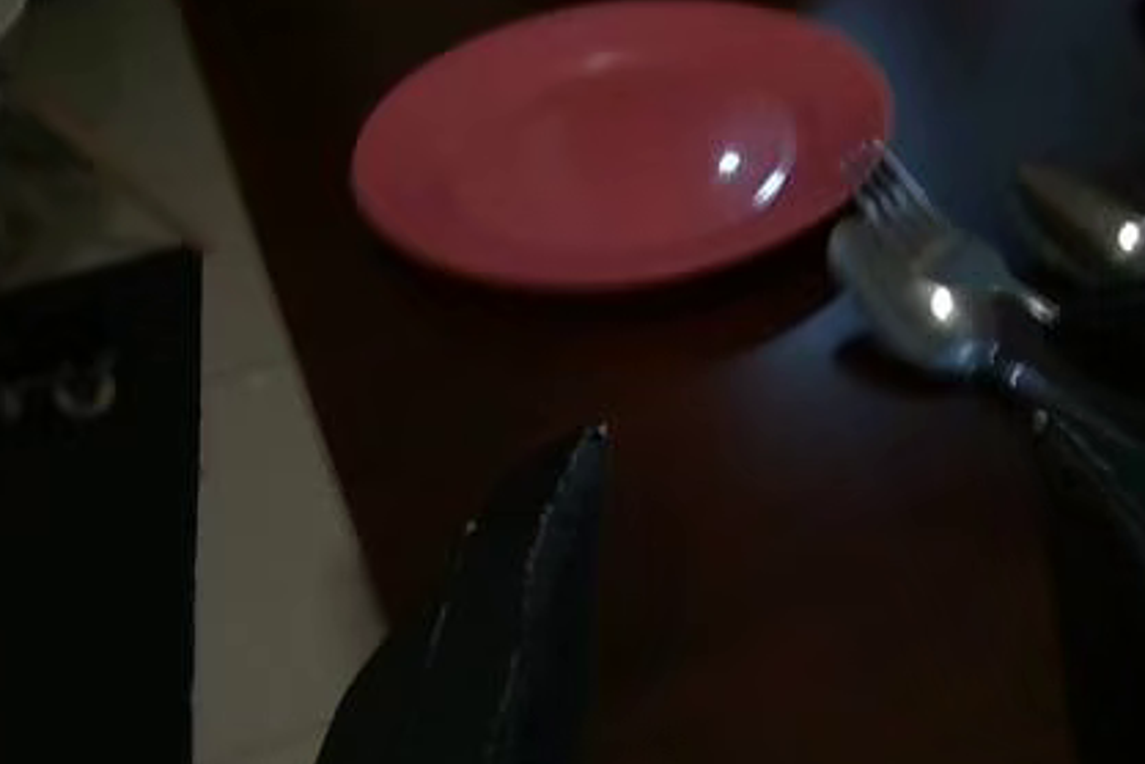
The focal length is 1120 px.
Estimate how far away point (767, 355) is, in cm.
35.6
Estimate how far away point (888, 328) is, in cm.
35.2
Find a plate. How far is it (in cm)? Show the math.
Position in the image: (621, 144)
Opposite edges: (353, 172), (891, 118)
Size in the image = √((891 − 353)² + (172 − 118)²) = 541 px
Actual size ≈ 20.7 cm
Depth = focal length × actual size ÷ size in the image = 1120 × 20.7 ÷ 541 = 42.9 cm
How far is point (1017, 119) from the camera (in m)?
0.451
